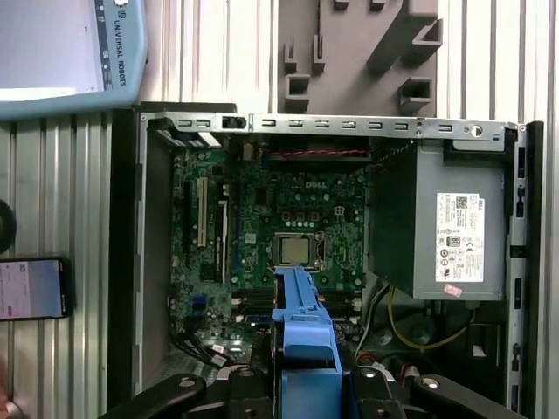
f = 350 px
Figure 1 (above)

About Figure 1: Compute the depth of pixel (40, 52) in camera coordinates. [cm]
42.4 cm
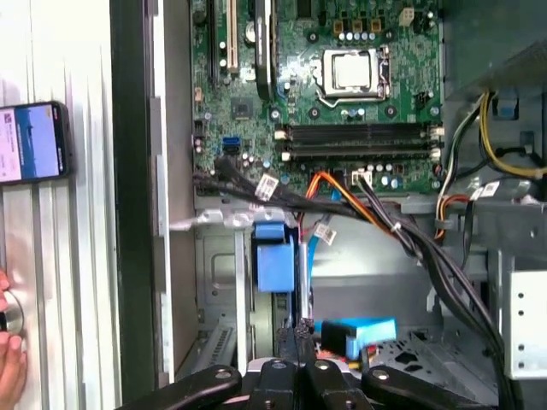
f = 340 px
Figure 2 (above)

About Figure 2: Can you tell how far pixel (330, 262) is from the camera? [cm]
35.4 cm
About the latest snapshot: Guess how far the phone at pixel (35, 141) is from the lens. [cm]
34.1 cm
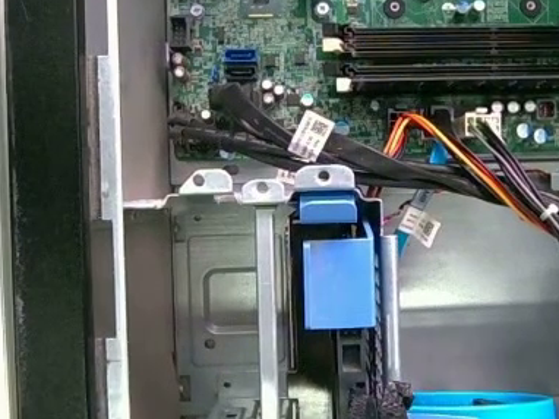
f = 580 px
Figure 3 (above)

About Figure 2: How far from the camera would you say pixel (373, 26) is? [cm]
32.7 cm
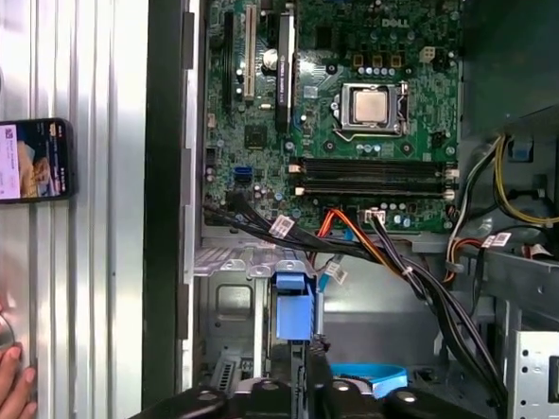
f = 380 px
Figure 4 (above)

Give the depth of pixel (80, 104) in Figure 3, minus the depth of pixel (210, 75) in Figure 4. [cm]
-20.5 cm
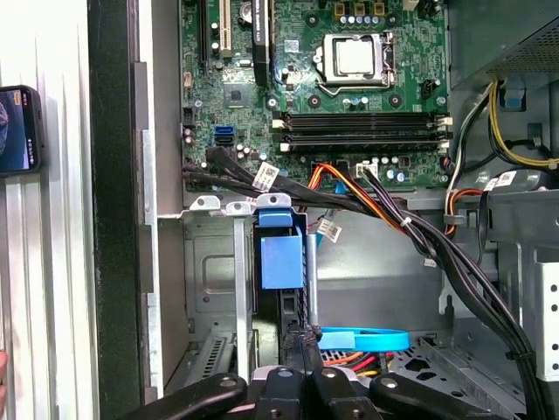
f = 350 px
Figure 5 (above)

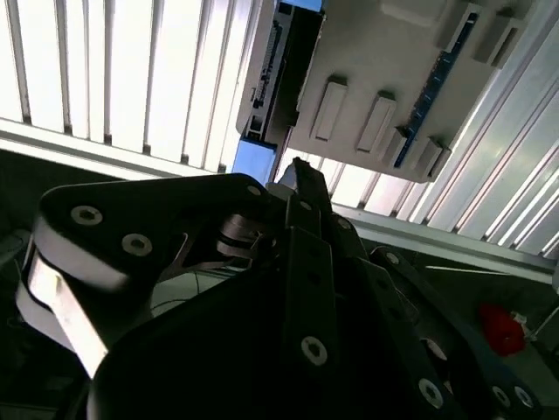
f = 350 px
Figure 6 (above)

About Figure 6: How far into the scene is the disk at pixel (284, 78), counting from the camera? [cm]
16.7 cm
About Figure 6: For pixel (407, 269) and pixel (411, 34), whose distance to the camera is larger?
pixel (411, 34)
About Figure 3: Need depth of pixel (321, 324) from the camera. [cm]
16.8 cm
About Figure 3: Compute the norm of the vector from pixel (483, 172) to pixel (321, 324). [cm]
12.6 cm
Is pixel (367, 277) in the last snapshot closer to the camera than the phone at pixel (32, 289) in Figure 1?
yes
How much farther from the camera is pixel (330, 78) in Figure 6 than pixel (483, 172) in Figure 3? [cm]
5.0 cm
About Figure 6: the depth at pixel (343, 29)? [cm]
28.3 cm
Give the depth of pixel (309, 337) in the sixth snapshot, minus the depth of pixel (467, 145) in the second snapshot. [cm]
-26.8 cm
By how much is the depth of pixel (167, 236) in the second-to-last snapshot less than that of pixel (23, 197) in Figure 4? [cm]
9.4 cm
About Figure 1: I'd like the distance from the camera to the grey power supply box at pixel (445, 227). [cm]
30.2 cm
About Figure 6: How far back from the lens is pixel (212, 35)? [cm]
29.8 cm
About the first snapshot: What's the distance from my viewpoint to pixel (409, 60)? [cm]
44.8 cm
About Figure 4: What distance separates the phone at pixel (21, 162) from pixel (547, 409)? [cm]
46.5 cm
